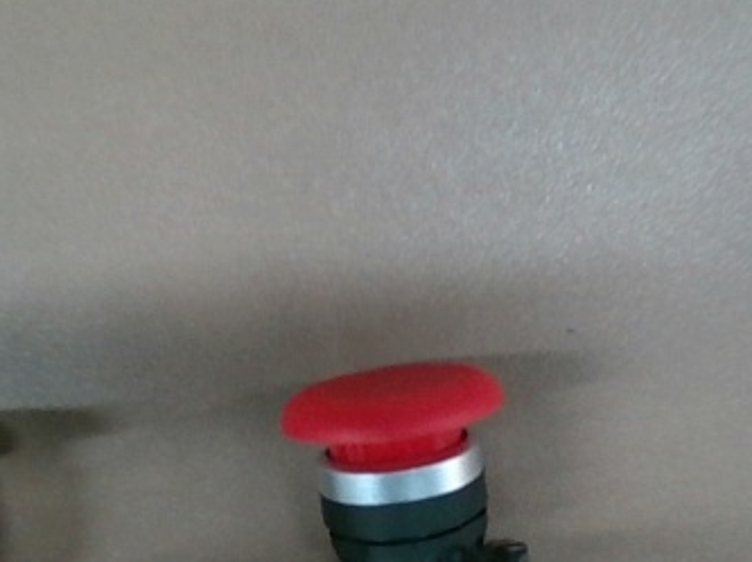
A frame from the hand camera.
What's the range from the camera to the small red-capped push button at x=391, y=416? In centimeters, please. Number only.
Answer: 14.8
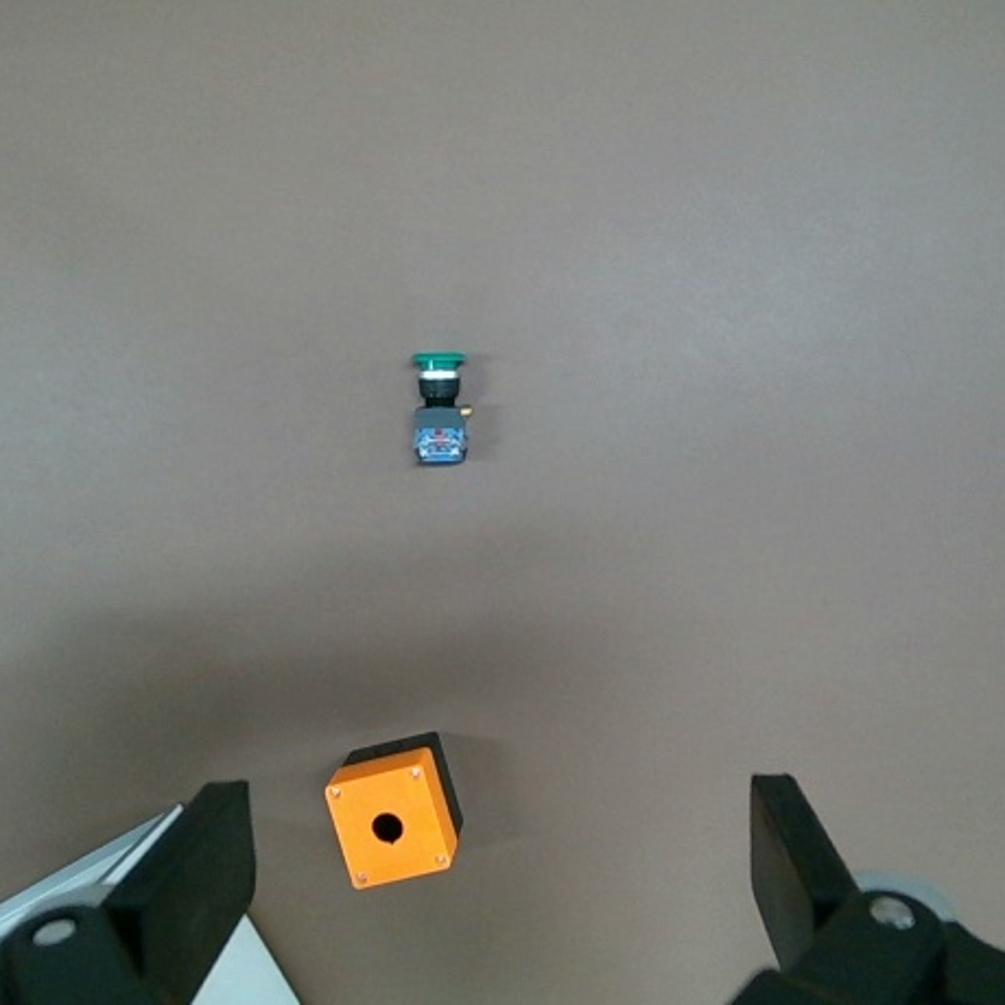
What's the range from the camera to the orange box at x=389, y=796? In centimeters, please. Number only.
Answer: 58.6
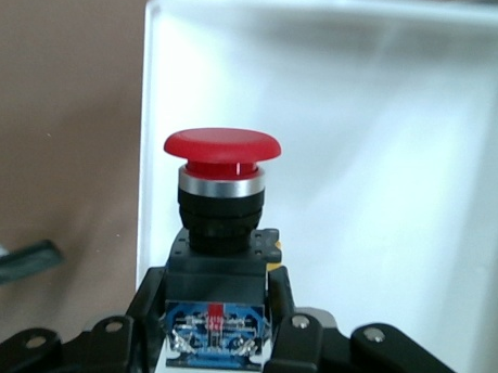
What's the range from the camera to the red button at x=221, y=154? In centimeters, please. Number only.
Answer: 13.0
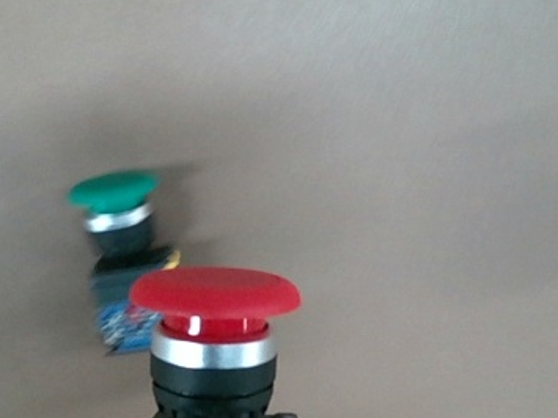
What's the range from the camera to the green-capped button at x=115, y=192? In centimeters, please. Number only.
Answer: 25.9
